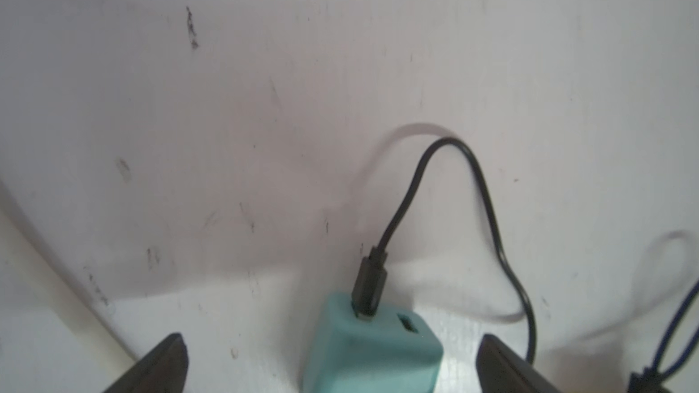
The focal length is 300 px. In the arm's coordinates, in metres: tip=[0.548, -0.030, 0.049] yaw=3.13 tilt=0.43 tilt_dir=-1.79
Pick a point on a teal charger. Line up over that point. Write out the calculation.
Teal charger: at (368, 367)
Where the gripper would land: (302, 294)
Offset right in the picture ≈ 0.020 m
Offset up in the picture ≈ -0.011 m
Picture right, in the arm's axes = (cos(yaw), sin(yaw)) = (cos(3.13), sin(3.13)) = (-1.000, 0.012)
Picture up, in the arm's axes = (-sin(yaw), cos(yaw)) = (-0.012, -1.000)
Move = offset right × picture right + offset up × picture up = 0.020 × (-1.000, 0.012) + (-0.011) × (-0.012, -1.000) = (-0.020, 0.011) m
Target = tip + move = (0.548, -0.030) + (-0.020, 0.011) = (0.528, -0.019) m
Distance to move = √((-0.020)² + 0.011²) = 0.023 m
Already lined up (within 0.02 m)? 0.023 ≥ 0.02, so no
